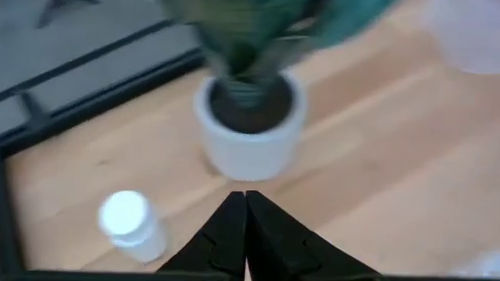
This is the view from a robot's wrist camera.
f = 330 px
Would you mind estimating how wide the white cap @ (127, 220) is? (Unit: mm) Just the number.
37
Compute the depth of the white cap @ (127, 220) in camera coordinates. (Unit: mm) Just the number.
235
